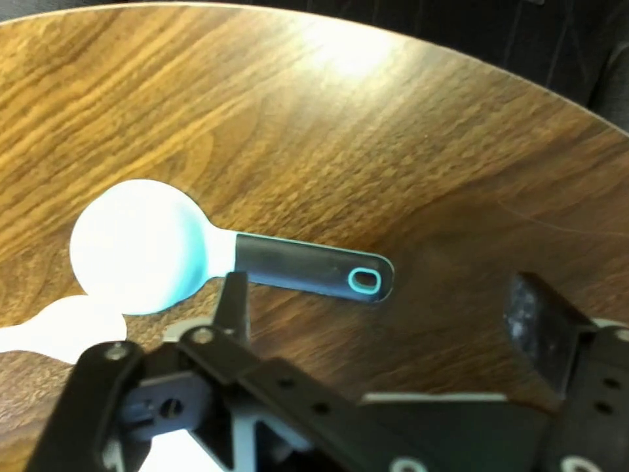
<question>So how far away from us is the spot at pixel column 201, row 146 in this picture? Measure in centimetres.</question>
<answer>about 21.3 centimetres</answer>
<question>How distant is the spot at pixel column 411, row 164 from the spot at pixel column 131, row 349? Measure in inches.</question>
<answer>about 5.6 inches</answer>
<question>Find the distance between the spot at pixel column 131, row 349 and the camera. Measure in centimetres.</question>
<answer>about 10.6 centimetres</answer>
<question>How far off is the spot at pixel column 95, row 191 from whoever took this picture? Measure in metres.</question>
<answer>about 0.223 metres</answer>
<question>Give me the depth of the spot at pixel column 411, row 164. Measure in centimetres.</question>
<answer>about 20.7 centimetres</answer>
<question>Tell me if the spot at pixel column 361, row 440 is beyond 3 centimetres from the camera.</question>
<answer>yes</answer>
